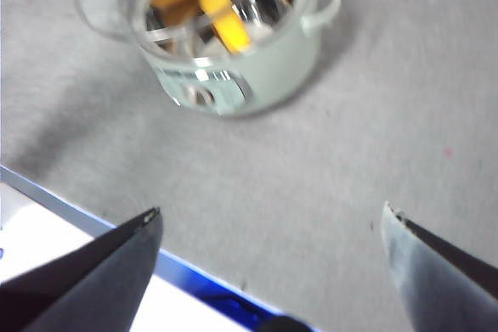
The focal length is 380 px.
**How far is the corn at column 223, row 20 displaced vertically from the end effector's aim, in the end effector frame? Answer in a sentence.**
The up/down move of the end effector in its own frame that lines it up with the corn at column 223, row 20 is 4.0 cm up.

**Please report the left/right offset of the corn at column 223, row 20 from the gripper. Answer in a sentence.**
Seen from the wrist camera, the corn at column 223, row 20 is offset from the fingertips by 7.4 cm to the left.

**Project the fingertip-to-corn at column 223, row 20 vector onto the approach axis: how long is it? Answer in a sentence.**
For the fingertips to be even with the corn at column 223, row 20, the arm must advance 43.7 cm.

